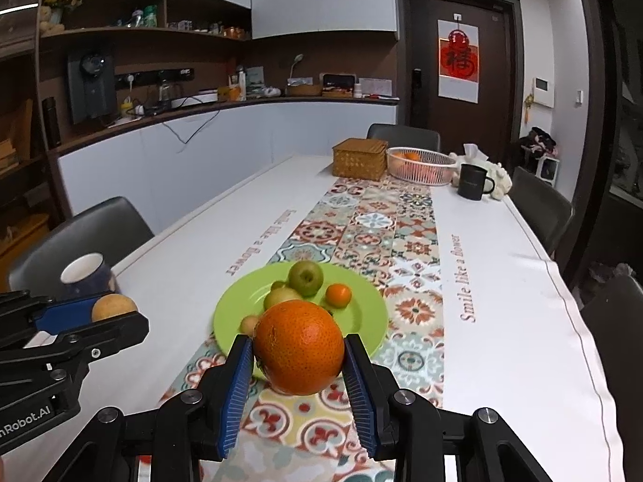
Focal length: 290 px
- If the dark blue mug at [80, 285] and the black mug at [474, 177] swapped places, which one would move leftward in the picture, the dark blue mug at [80, 285] or the black mug at [474, 177]?
- The black mug
- Which direction, as seen by the camera, would carry the dark blue mug at [80, 285] toward the black mug at [474, 177] rather than away from it: right or left?
- Right
- Does reaching the dark blue mug at [80, 285] with the camera take a longer move than reaching the large orange at [299, 346]?
- Yes
- Sweeping your gaze up the frame from its lower edge, which would you notice first, the dark blue mug at [80, 285] or the black mug at [474, 177]?
- The dark blue mug
